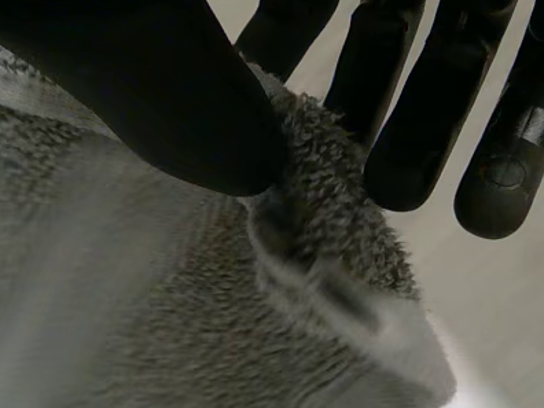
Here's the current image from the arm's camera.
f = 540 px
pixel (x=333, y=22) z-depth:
64 cm.
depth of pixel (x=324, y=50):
65 cm.
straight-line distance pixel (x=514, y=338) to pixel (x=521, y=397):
7 cm.
